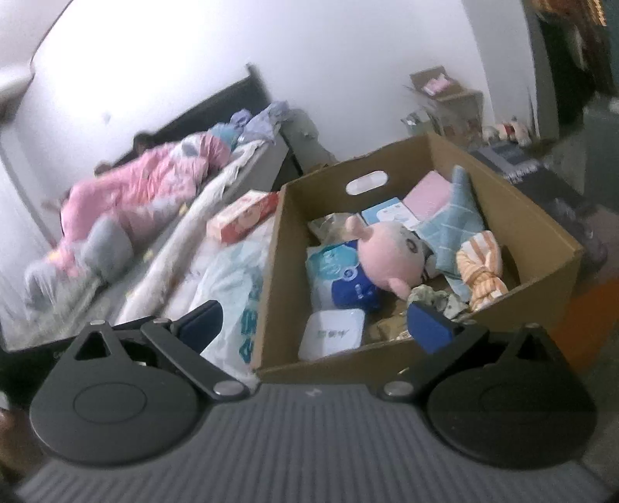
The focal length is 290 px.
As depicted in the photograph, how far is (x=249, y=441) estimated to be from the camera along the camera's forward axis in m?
0.041

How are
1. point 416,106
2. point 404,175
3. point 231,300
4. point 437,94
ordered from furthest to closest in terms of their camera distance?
point 416,106
point 437,94
point 404,175
point 231,300

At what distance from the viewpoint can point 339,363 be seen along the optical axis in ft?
0.651

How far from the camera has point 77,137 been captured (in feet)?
6.947

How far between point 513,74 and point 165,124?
8.293ft

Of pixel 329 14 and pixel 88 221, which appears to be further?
pixel 329 14

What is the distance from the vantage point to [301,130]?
2.034m

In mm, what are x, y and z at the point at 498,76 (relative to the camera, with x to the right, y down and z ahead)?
(991, -872, 1150)

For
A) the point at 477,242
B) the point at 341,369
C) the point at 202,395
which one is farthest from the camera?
the point at 477,242

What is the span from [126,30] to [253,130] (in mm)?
1654

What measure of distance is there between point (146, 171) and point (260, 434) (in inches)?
59.41

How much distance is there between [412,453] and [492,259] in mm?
290

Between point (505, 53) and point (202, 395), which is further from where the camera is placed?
point (505, 53)

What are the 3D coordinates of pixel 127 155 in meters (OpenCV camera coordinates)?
(-1.603, -0.707, 2.035)

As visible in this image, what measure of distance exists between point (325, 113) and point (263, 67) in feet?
1.872

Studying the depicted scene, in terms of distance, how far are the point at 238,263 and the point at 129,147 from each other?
2576 millimetres

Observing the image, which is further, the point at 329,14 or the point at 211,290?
the point at 329,14

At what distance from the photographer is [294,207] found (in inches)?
19.79

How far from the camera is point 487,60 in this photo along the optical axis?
111.5cm

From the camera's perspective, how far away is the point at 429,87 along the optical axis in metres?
1.564

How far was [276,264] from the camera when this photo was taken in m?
0.329

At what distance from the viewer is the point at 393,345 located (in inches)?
7.33

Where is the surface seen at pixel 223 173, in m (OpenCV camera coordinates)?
(-0.394, -0.280, 1.181)
